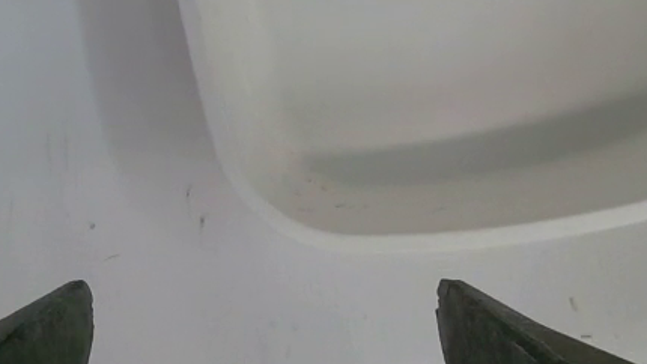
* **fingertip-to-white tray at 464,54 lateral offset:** right 10.6 cm
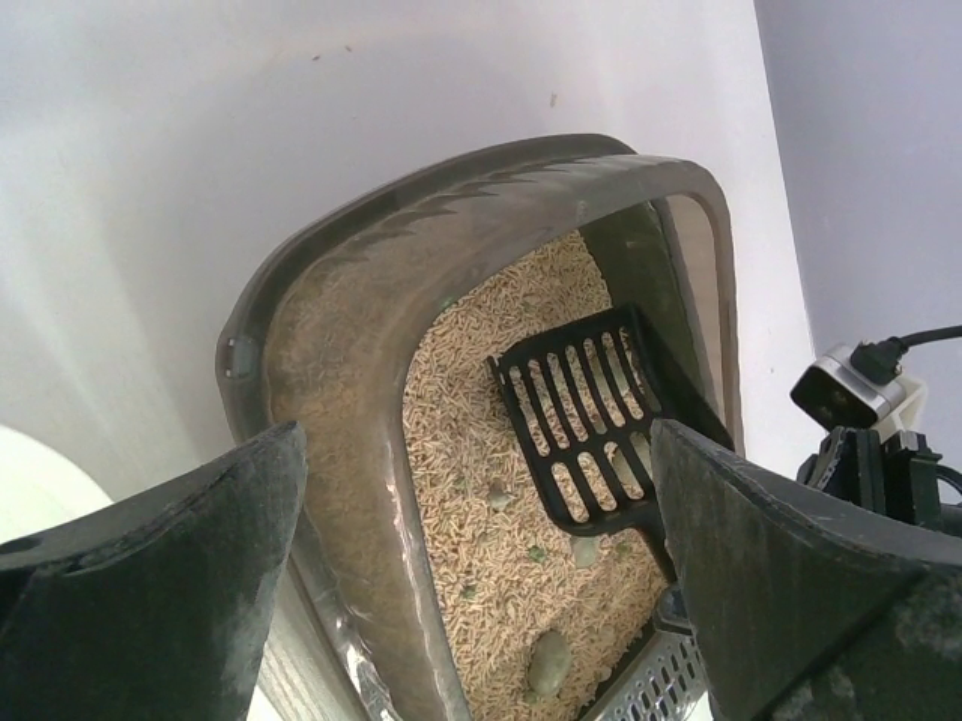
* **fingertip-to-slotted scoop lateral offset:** right 5.8 cm
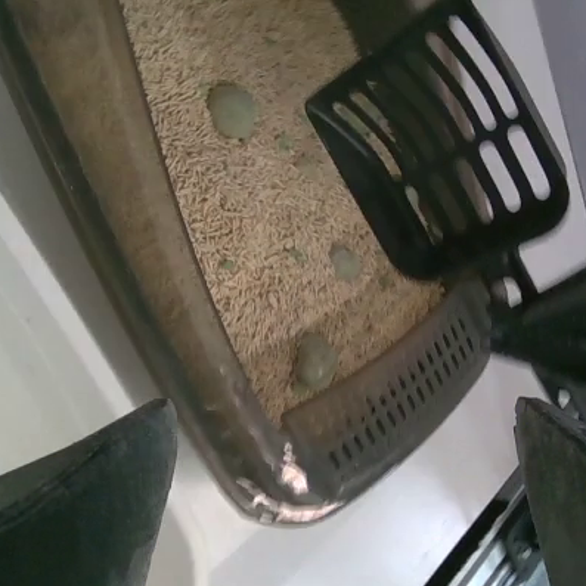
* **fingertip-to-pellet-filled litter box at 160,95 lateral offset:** left 10.0 cm
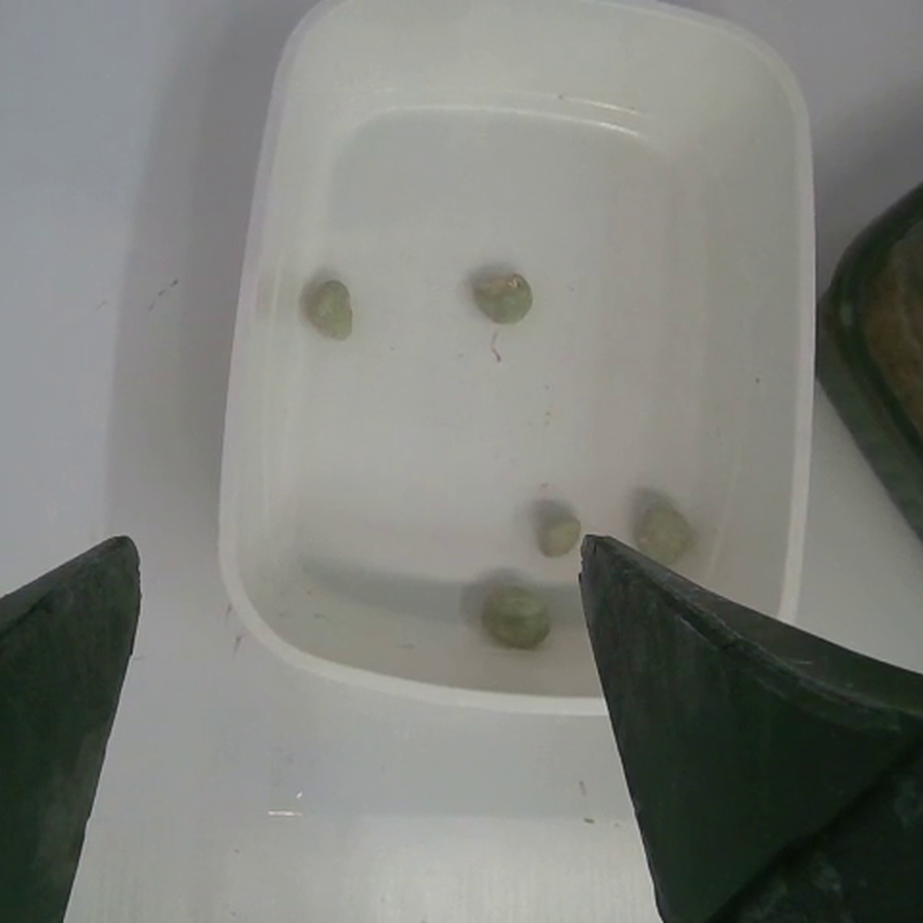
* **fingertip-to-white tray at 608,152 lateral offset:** right 15.1 cm
